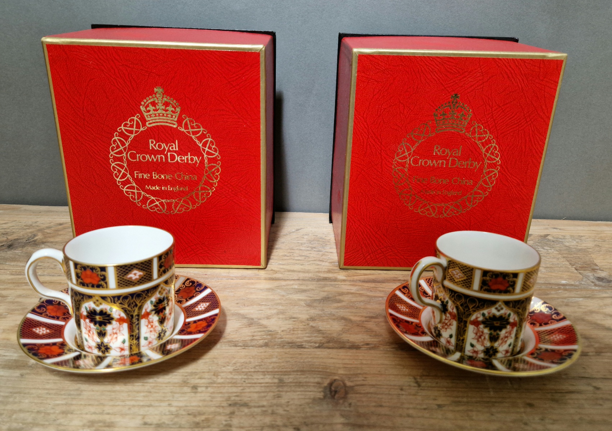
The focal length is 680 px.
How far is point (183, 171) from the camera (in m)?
0.482
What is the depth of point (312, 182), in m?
0.634
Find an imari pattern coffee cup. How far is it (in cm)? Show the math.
Pixel: (115, 287)
Edge pixels: (42, 249), (172, 329)
Apparent span = sqrt((172 - 42)**2 + (329 - 249)**2) = 153 px
Physical span ~ 8.7 cm
Depth = focal length * physical span / apparent span = 680 * 8.7 / 153 = 38.7 cm
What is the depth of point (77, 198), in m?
0.492
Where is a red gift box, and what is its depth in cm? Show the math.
Pixel: (169, 135)
Edge pixels: (77, 33), (266, 260)
Apparent span = sqrt((266 - 77)**2 + (260 - 33)**2) = 295 px
Physical span ~ 20.7 cm
Depth = focal length * physical span / apparent span = 680 * 20.7 / 295 = 47.7 cm
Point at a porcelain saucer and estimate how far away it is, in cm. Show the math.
Pixel: (67, 356)
Edge pixels: (21, 345), (217, 318)
Apparent span = sqrt((217 - 21)**2 + (345 - 318)**2) = 198 px
Physical span ~ 11.6 cm
Depth = focal length * physical span / apparent span = 680 * 11.6 / 198 = 39.8 cm
